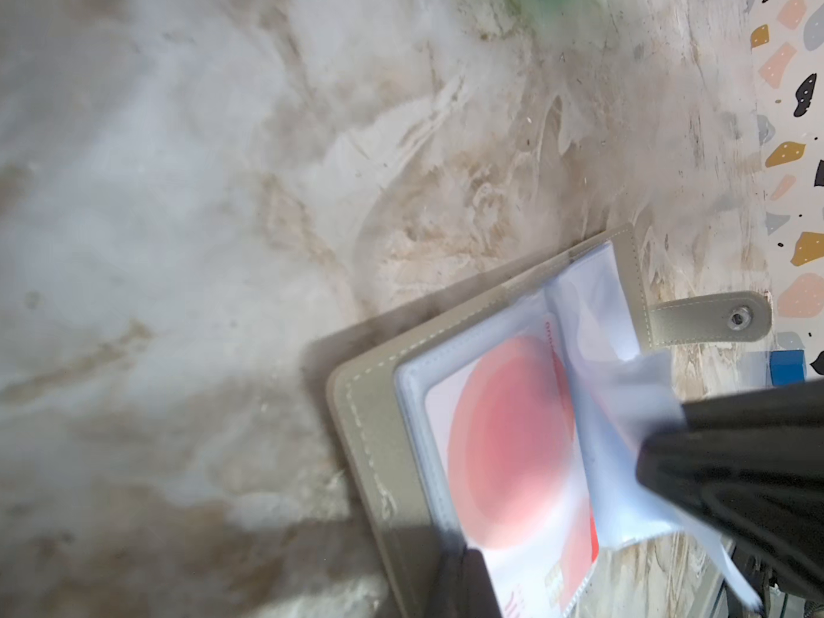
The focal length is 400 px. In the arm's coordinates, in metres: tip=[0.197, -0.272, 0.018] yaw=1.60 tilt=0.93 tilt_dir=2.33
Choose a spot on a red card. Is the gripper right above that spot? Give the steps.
Red card: pixel (507, 446)
Where the gripper would land: (431, 568)
Offset right in the picture ≈ 0.018 m
Offset up in the picture ≈ 0.027 m
Picture right, in the arm's axes = (cos(yaw), sin(yaw)) = (cos(1.60), sin(1.60)) = (-0.029, 1.000)
Picture up, in the arm's axes = (-sin(yaw), cos(yaw)) = (-1.000, -0.029)
Move = offset right × picture right + offset up × picture up = 0.018 × (-0.029, 1.000) + 0.027 × (-1.000, -0.029) = (-0.028, 0.017) m
Target = tip + move = (0.197, -0.272) + (-0.028, 0.017) = (0.169, -0.255) m
Distance to move = √((-0.028)² + 0.017²) = 0.033 m
Lined up (within 0.02 m)? 0.033 ≥ 0.02, so no
